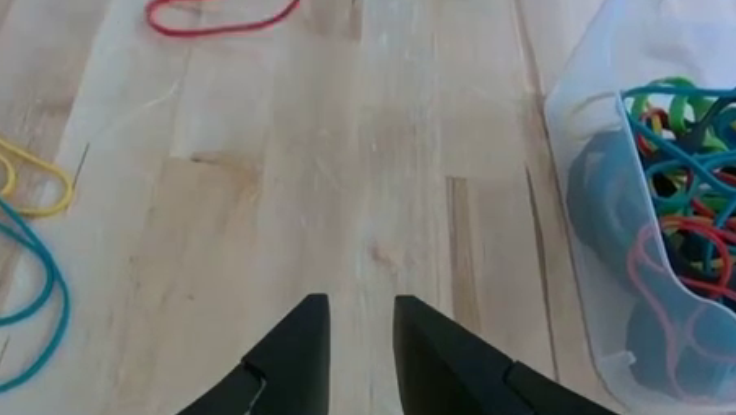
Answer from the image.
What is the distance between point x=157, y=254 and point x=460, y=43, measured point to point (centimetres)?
About 20.6 cm.
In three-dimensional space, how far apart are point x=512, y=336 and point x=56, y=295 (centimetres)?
About 18.6 cm.
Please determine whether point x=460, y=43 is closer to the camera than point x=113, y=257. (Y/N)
N.
